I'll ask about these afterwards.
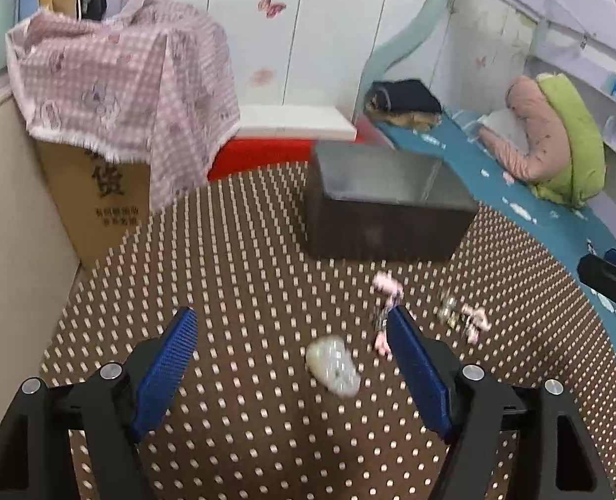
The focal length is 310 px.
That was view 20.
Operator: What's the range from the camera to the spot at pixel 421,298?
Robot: Roughly 24.9 centimeters
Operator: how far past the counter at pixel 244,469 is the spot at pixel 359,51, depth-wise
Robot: Roughly 112.4 centimeters
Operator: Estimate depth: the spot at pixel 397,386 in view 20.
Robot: Roughly 19.1 centimeters
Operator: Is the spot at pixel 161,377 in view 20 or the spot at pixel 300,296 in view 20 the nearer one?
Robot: The spot at pixel 161,377 in view 20
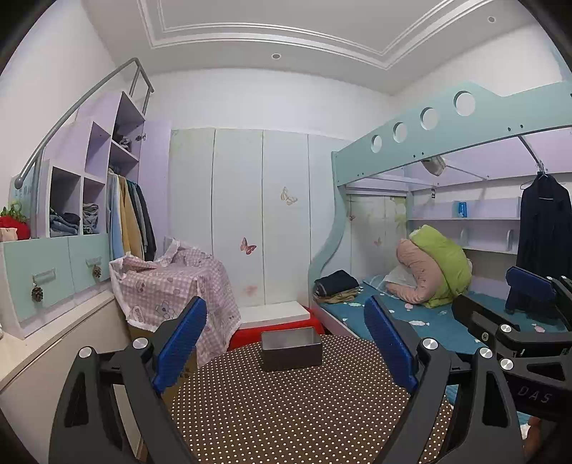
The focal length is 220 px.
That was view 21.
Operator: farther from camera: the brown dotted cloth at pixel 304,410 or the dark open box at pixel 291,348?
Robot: The dark open box
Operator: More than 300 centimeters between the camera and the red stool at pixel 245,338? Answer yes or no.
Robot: No
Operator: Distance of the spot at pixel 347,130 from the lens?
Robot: Roughly 196.5 centimeters
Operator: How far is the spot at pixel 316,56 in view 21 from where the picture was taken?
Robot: Roughly 155.5 centimeters
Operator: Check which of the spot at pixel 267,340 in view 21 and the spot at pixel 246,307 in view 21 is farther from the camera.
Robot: The spot at pixel 246,307 in view 21
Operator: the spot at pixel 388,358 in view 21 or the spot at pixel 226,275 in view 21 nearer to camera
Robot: The spot at pixel 388,358 in view 21
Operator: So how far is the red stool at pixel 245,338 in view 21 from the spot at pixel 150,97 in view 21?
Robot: Roughly 218.9 centimeters
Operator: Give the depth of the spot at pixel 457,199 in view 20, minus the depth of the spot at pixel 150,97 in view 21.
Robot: -117.3 centimeters
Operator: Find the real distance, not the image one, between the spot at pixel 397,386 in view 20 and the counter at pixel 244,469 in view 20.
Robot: Roughly 11.4 centimeters
